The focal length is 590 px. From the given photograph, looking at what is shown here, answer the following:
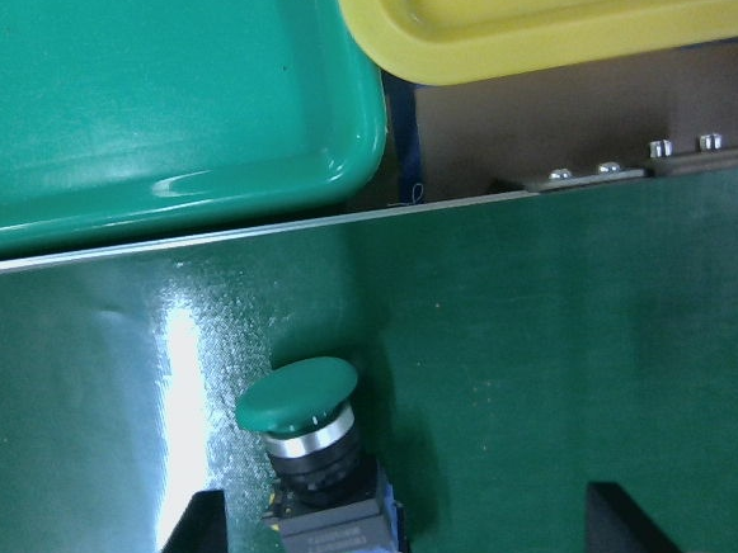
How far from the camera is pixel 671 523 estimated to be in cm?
19.8

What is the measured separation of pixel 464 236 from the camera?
0.18m

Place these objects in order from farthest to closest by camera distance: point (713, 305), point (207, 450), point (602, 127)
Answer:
point (602, 127) > point (207, 450) > point (713, 305)

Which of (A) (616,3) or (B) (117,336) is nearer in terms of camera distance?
(B) (117,336)

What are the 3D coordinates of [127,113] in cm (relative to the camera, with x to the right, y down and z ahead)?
(-10.1, -6.8, 24.7)

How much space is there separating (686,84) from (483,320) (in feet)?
0.44

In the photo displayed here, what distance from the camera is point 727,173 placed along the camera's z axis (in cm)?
17.4

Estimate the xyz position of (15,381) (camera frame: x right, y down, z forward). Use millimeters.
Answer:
(-123, 36, 202)

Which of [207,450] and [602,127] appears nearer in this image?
[207,450]

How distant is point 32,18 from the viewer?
9.45 inches

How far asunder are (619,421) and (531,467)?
3.2 centimetres

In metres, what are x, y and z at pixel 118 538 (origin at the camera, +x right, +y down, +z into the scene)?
(-0.092, 0.096, 0.212)

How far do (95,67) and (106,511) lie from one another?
0.18 metres

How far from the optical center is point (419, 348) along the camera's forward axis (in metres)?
0.19

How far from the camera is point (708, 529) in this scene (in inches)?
7.78

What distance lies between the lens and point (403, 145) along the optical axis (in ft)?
0.81

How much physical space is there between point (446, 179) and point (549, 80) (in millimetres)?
55

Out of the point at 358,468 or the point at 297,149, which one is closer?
the point at 358,468

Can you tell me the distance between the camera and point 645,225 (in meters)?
0.18

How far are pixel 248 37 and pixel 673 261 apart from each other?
17.7 cm

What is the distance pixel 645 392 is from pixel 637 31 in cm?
12.3

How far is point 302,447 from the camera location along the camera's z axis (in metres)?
0.17

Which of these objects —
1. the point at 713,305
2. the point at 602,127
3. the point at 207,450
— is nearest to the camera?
the point at 713,305
